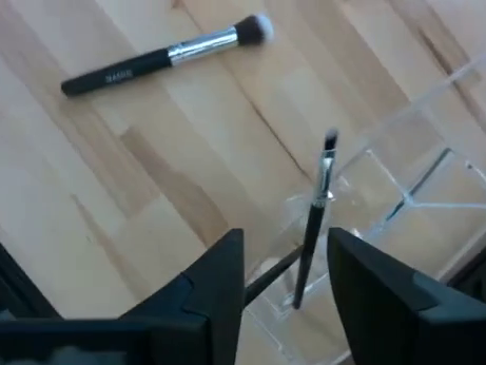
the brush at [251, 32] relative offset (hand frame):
left 1.6 cm / up 7.2 cm / forward 15.2 cm
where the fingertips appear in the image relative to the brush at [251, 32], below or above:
below
